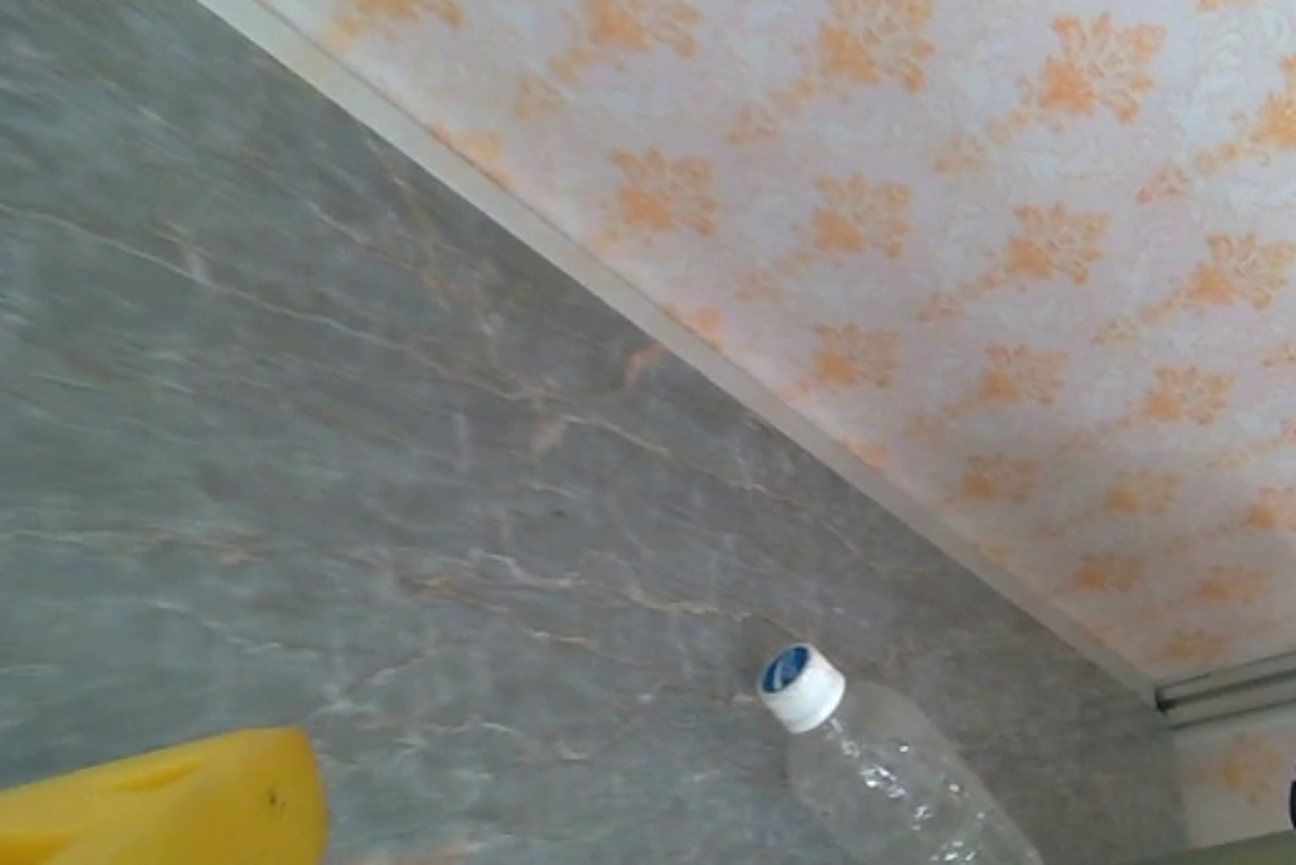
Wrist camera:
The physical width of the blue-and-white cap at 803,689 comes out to 3.3 cm.
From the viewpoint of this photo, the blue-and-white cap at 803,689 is 39.1 cm away.
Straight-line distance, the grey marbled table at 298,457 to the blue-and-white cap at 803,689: 20.3 cm.
